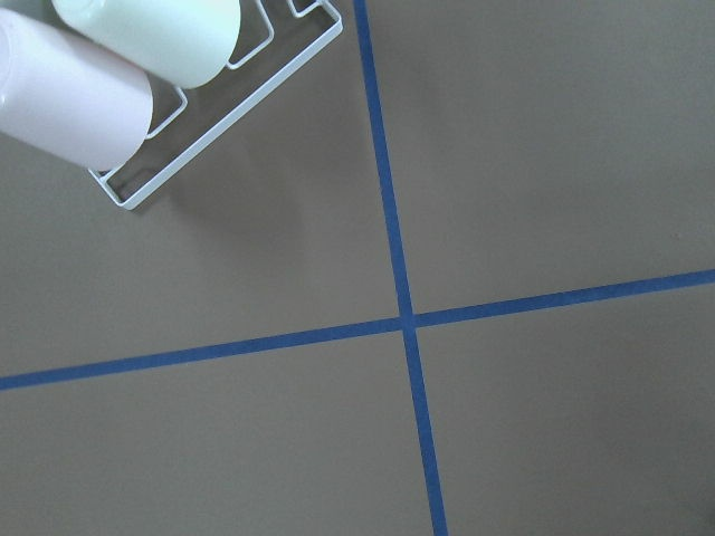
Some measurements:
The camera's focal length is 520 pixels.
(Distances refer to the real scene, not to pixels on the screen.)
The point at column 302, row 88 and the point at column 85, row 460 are 333 mm apart.
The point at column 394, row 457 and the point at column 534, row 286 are 162 mm apart.
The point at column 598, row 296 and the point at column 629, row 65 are 181 mm apart.
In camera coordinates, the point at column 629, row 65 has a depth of 399 mm.
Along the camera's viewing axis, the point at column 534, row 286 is 385 mm out.
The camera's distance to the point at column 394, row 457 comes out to 378 mm.
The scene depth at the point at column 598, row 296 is 381 mm.
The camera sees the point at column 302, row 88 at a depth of 415 mm.
